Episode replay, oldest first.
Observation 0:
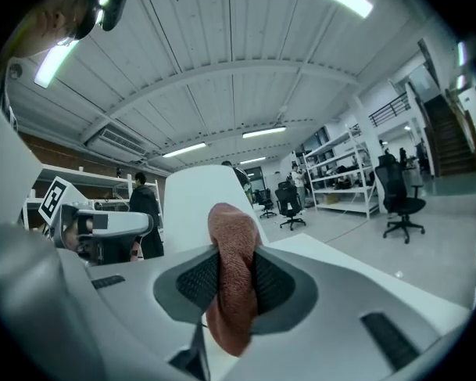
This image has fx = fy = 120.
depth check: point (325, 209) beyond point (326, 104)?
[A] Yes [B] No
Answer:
A
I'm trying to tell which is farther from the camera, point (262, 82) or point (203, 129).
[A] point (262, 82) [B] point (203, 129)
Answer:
B
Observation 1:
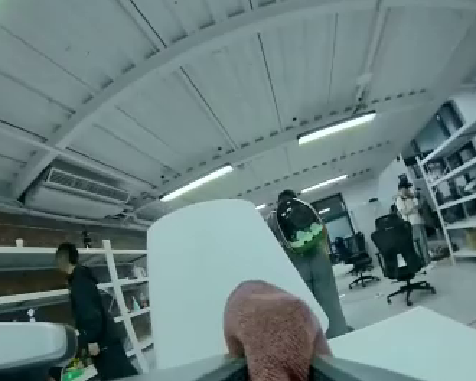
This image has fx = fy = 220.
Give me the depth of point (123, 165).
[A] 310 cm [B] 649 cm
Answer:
A
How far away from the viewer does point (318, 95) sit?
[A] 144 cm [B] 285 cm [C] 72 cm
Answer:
B
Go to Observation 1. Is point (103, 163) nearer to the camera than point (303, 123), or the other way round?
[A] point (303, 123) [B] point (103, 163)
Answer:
B
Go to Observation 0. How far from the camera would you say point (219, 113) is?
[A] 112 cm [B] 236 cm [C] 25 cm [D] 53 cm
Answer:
B
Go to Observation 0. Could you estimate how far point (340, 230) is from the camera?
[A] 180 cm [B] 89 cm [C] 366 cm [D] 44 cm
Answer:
A
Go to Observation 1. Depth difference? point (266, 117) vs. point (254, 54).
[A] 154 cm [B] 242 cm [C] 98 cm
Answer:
C
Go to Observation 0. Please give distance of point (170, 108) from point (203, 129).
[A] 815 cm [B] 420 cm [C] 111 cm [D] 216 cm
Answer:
C
